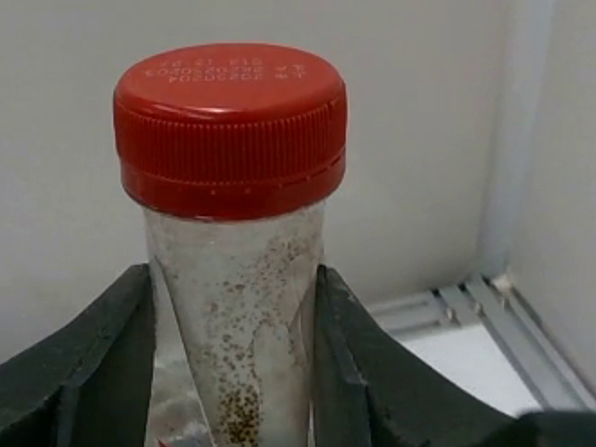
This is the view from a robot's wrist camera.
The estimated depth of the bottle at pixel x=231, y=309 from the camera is 12.2 cm.
